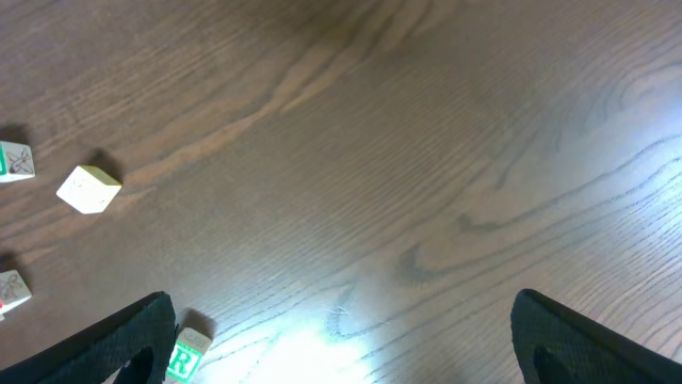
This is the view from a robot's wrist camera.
Am I, at my fingertips, closer than 0.27 m to the gift-picture cube near (19, 294)?
No.
